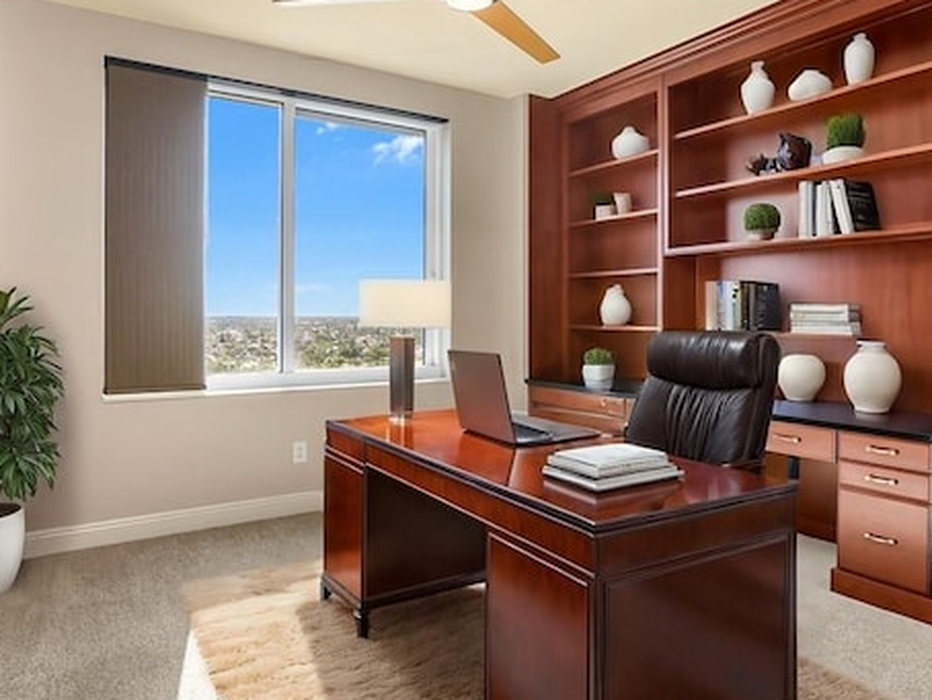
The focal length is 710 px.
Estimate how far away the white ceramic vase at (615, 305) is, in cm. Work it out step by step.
Edges: (615, 284), (615, 326)
Physical size ≈ 27.0 cm
Size in pixels = 326 − 284 = 42 px
Distance = focal length × physical size / size in pixels = 710 × 27.0 / 42 = 456.4 cm
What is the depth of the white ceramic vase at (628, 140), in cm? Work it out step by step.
Edges: (610, 143), (650, 144)
Physical size ≈ 24.1 cm
Size in pixels = √((650 − 610)² + (144 − 143)²) = 40 px
Distance = focal length × physical size / size in pixels = 710 × 24.1 / 40 = 427.8 cm
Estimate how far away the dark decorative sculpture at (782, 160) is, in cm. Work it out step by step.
Edges: (748, 162), (812, 152)
Physical size ≈ 31.7 cm
Size in pixels = √((812 − 748)² + (162 − 152)²) = 65 px
Distance = focal length × physical size / size in pixels = 710 × 31.7 / 65 = 346.3 cm
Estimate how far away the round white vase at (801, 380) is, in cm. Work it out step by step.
Edges: (802, 353), (802, 402)
Physical size ≈ 23.2 cm
Size in pixels = 402 − 353 = 49 px
Distance = focal length × physical size / size in pixels = 710 × 23.2 / 49 = 336.2 cm
